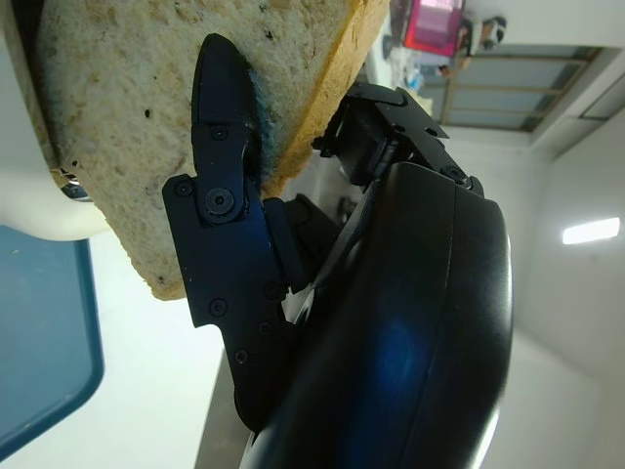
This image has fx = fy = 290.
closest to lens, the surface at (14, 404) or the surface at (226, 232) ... The surface at (226, 232)
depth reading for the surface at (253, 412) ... 0.07 meters
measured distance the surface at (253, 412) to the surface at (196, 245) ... 0.04 meters
